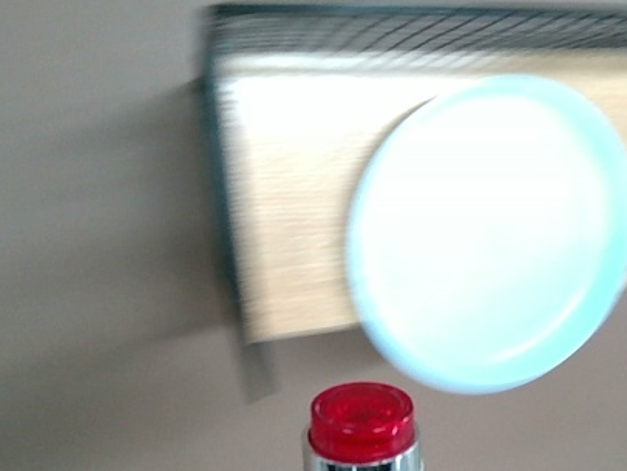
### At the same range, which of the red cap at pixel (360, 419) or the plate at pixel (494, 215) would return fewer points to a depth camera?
the red cap

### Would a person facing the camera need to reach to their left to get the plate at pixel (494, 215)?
yes

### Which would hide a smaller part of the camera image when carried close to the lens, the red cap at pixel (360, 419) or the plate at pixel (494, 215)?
the red cap

